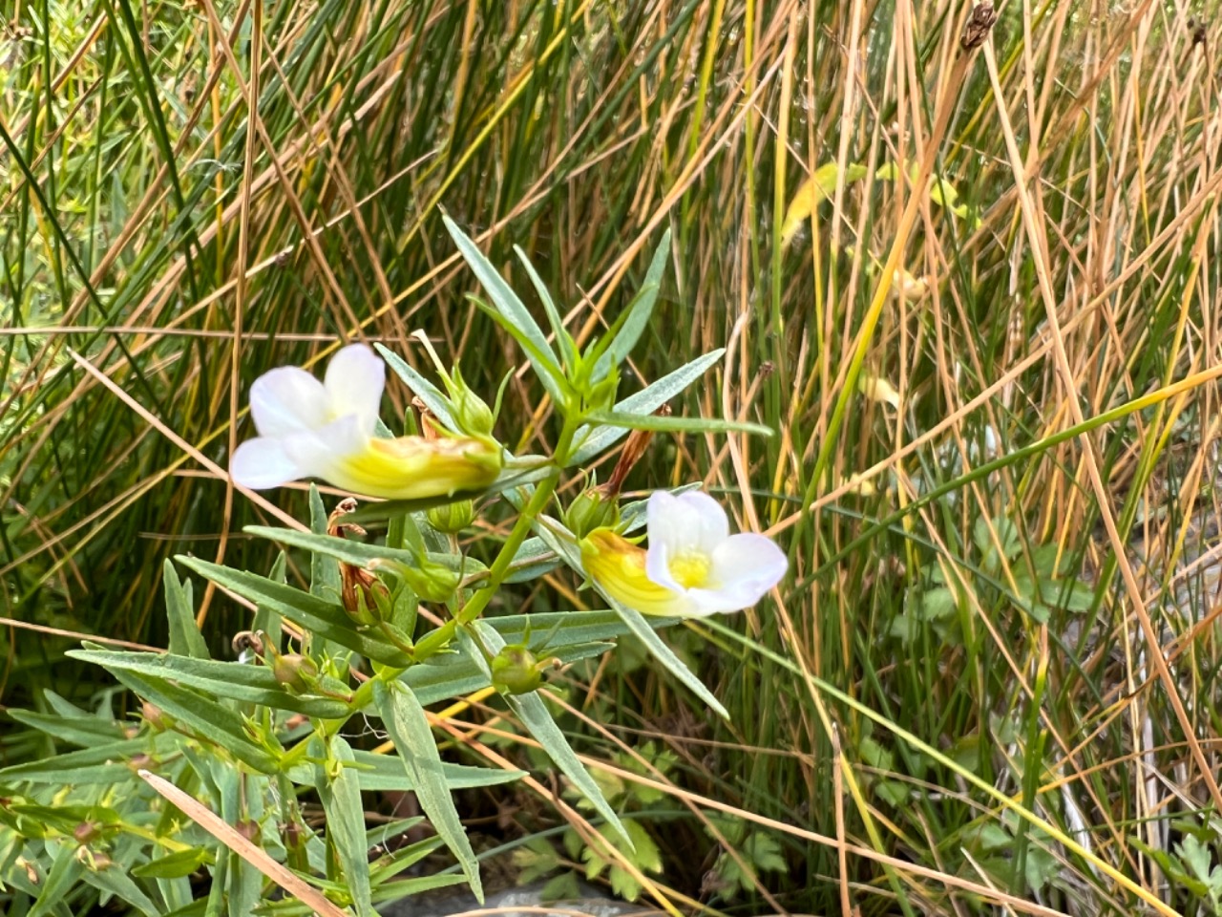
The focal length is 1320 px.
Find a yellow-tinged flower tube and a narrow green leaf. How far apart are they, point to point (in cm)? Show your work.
Yellow-tinged flower tube: pixel (349, 439), depth ≈ 8.6 cm
Narrow green leaf: pixel (217, 679), depth ≈ 11.0 cm
Gap in the image plane ≈ 2.5 cm
Depth gap = 11.0 - 8.6 = 2.4 cm
Straight-line distance = √(gap in the image plane² + depth gap²) = √(2.5² + 2.4²) = 3.5 cm
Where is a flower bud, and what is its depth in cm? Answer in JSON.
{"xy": [423, 577], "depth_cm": 10.0}
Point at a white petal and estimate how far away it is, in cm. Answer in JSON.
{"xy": [356, 384], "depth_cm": 8.7}
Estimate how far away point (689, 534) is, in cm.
9.1
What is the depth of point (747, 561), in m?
0.089
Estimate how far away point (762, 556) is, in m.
0.089
